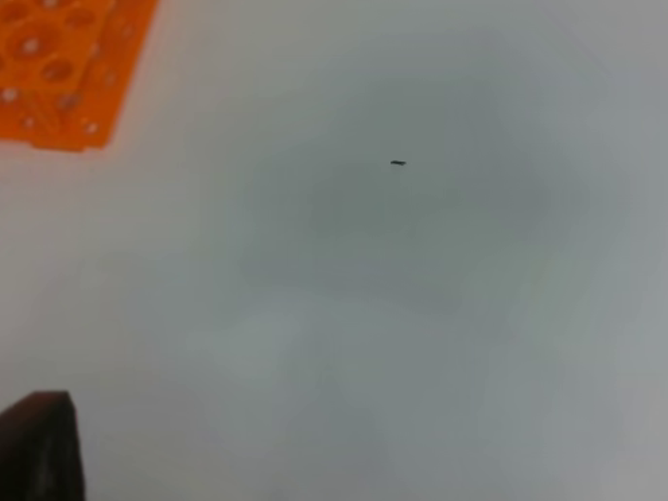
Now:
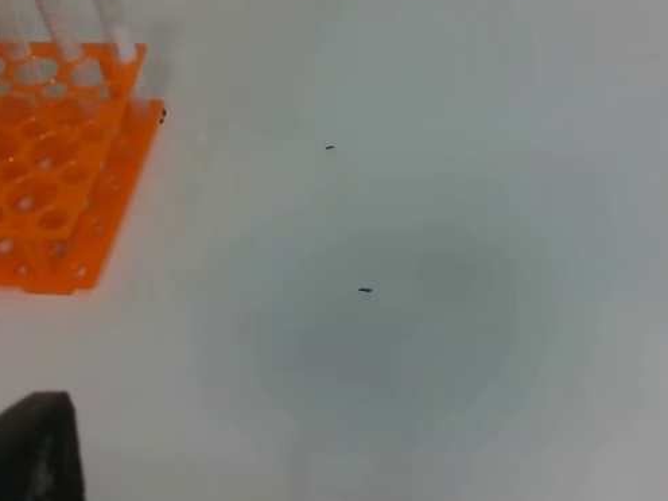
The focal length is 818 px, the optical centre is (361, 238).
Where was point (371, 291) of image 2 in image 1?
[402, 164]
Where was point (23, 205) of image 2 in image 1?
[28, 48]
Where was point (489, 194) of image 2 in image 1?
[542, 57]
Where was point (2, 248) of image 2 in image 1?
[6, 96]
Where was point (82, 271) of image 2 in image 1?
[93, 126]
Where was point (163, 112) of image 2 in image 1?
out of view
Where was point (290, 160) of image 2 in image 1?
[320, 7]
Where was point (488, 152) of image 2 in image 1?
[544, 6]
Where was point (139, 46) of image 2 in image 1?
out of view
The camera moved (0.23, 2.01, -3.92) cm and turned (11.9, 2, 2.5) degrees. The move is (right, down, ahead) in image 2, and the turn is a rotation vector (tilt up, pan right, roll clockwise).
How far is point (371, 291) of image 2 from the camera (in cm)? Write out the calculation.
In image 1: (402, 164)
Lens distortion: small
With the camera's turn undone = (402, 164) rotated by (-11.9, -2, -2.5) degrees = (374, 333)
Disparity in y = 333 − 291 = 42 px
Pixels from centre = 333 − 238 = 95 px
Depth = (focal length × move down − pixels from centre × move ahead) ÷ disparity = (818 × 2.01 − 95 × (-3.92)) ÷ 42 = (1644.18 − (-372.4)) ÷ 42 = 2016.58 ÷ 42 = 48.0 cm
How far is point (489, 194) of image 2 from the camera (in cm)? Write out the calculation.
In image 1: (542, 57)
Lens distortion: small
With the camera's turn undone = (542, 57) rotated by (-11.9, -2, -2.5) degrees = (504, 224)
Disparity in y = 224 − 194 = 30 px
Pixels from centre = 224 − 238 = -14 px
Depth = (focal length × move down − pixels from centre × move ahead) ÷ disparity = (818 × 2.01 − (-14) × (-3.92)) ÷ 30 = (1644.18 − 54.88) ÷ 30 = 1589.3 ÷ 30 = 53.0 cm
